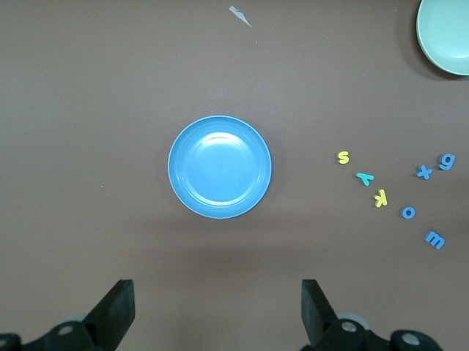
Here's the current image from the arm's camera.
> Let's figure out how wide the blue plate seen at x=218, y=161 is.
A) 0.401 meters
B) 0.097 meters
C) 0.198 meters
C
> How far is the blue plate seen at x=218, y=161 from me, looking through this camera?
A) 0.275 meters
B) 0.559 meters
B
